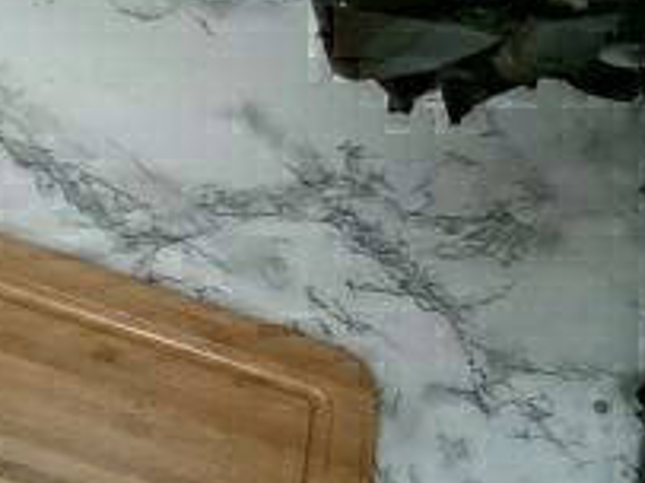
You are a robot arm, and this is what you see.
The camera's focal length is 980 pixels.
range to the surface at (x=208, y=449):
361 millimetres
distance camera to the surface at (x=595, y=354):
412 millimetres
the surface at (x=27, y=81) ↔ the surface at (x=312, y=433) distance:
197 millimetres
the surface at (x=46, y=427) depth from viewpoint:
356 millimetres
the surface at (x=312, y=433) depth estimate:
368 millimetres
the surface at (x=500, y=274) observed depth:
418 millimetres
